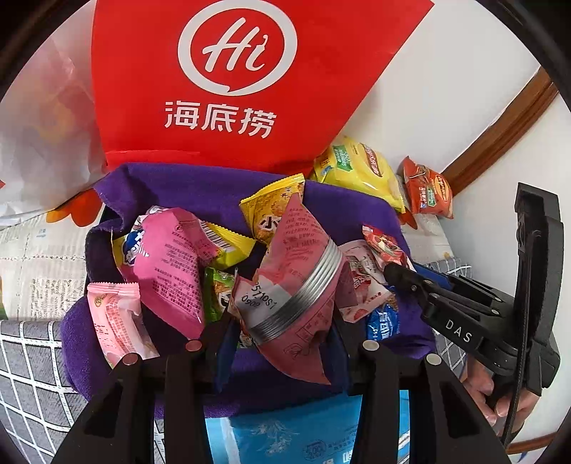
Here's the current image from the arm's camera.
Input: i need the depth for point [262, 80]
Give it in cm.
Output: 13 cm.
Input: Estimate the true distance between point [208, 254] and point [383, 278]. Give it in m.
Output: 0.18 m.
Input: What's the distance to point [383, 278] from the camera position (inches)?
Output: 9 in.
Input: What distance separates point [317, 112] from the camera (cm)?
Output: 16 cm.
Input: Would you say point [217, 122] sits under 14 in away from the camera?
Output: Yes.
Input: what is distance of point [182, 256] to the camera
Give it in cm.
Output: 12 cm.
